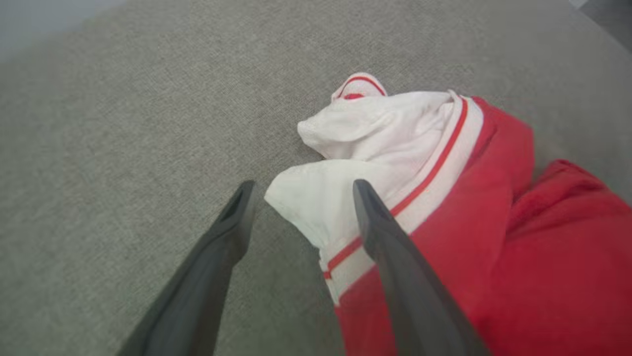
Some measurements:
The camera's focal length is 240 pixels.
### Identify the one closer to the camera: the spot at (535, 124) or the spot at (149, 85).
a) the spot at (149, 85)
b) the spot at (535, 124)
a)

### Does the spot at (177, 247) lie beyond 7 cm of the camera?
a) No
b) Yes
b)

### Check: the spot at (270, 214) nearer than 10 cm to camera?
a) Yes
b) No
b)

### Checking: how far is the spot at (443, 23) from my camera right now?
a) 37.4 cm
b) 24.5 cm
b)

